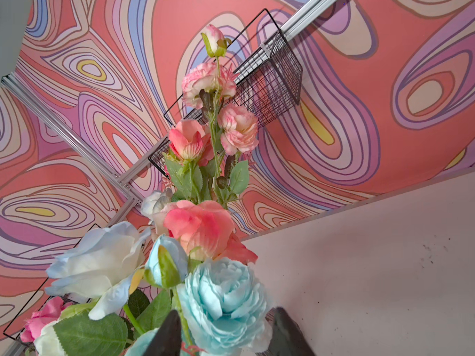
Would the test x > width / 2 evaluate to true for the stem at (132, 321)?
No.
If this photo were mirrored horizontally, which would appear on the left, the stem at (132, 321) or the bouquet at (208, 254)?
The bouquet.
